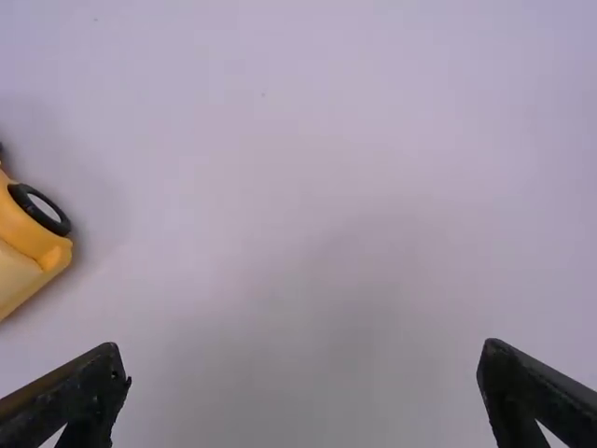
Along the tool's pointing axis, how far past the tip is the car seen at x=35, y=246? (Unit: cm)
Something like 4.9 cm.
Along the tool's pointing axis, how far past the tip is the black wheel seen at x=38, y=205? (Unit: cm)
Something like 6.9 cm.
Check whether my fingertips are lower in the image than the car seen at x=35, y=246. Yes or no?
Yes.
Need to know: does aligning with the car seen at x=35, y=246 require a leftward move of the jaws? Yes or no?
Yes.
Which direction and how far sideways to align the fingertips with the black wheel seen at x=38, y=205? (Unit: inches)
4.3 in to the left, more or less.
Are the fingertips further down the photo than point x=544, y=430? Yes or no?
No.
